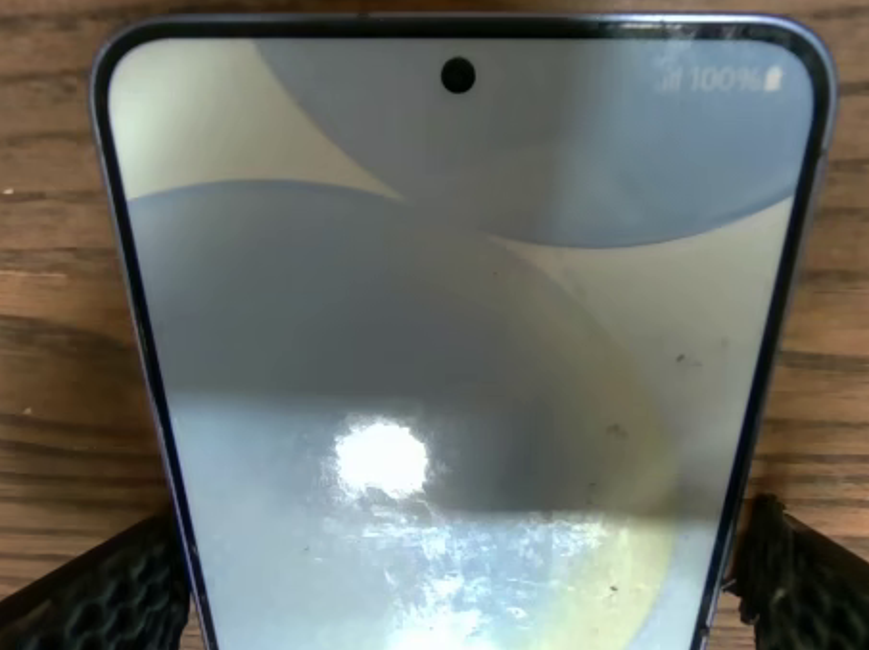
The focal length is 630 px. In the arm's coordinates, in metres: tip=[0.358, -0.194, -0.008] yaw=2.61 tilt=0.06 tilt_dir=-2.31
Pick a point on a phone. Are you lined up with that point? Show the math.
Phone: pixel (459, 211)
Where the gripper would land: (440, 549)
Offset right in the image: about 0.002 m
Offset up in the image: about 0.053 m
Image right, in the arm's axes = (cos(yaw), sin(yaw)) = (cos(2.61), sin(2.61)) = (-0.862, 0.507)
Image up, in the arm's axes = (-sin(yaw), cos(yaw)) = (-0.507, -0.862)
Move = offset right * image right + offset up * image up = 0.002 * (-0.862, 0.507) + 0.053 * (-0.507, -0.862) = (-0.029, -0.045) m
New position = tip + move = (0.358, -0.194) + (-0.029, -0.045) = (0.329, -0.239) m
Length of the move = sqrt((-0.029)^2 + (-0.045)^2) = 0.054 m
Lined up (within 0.02 m)? 0.054 >= 0.02, so no
